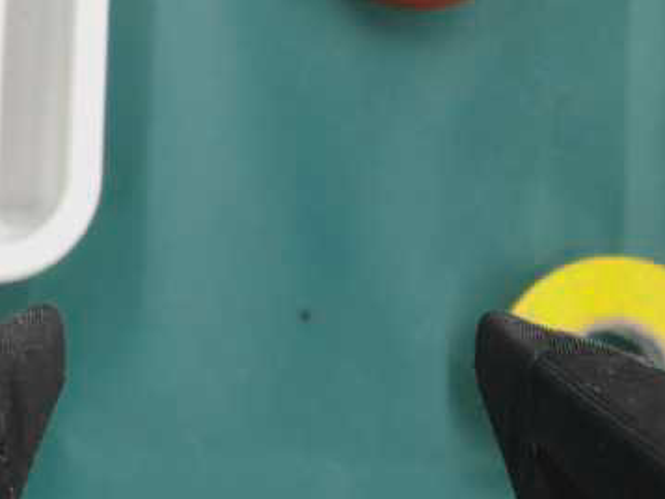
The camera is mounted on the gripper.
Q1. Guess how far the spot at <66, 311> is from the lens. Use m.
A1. 0.383

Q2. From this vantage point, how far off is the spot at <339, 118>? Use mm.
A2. 399

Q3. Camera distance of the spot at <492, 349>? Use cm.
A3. 15.9

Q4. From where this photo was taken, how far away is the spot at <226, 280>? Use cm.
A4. 38.8

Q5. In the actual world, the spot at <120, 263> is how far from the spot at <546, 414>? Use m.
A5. 0.267

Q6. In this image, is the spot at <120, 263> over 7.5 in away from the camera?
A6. yes

